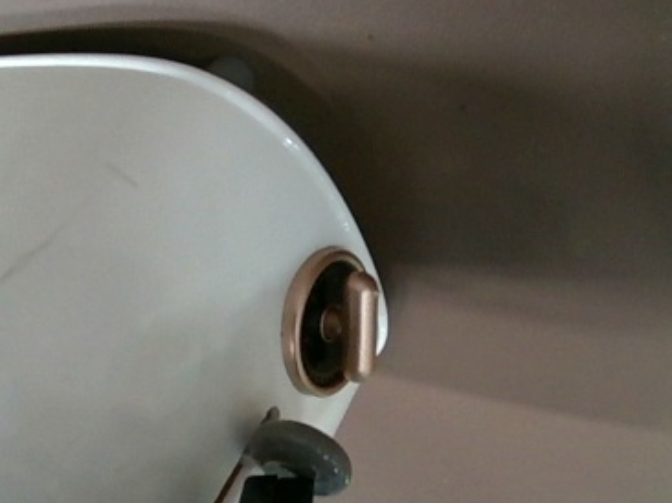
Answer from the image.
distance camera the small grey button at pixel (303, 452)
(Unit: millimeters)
153

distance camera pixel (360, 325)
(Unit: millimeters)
186

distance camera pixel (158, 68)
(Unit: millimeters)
181

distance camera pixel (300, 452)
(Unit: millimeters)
153

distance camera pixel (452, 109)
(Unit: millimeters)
174

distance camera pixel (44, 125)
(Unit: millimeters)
174

